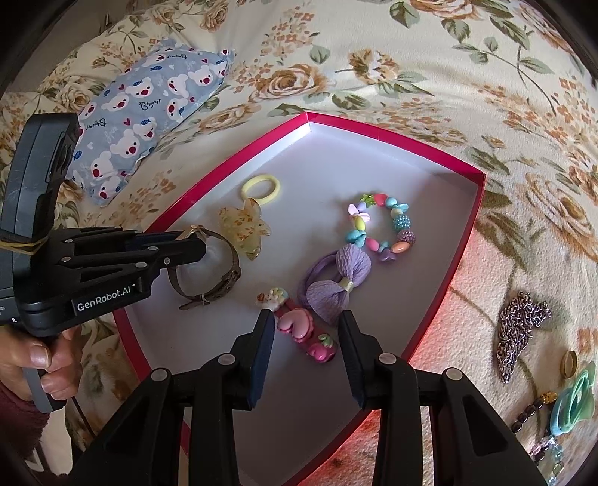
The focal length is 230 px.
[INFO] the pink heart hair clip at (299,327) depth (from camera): 12.2 cm
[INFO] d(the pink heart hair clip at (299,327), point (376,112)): 33.6 cm
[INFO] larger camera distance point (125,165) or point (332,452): point (125,165)
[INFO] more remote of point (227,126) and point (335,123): point (227,126)
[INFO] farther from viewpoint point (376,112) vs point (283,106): point (283,106)
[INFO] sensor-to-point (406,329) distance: 11.8 cm
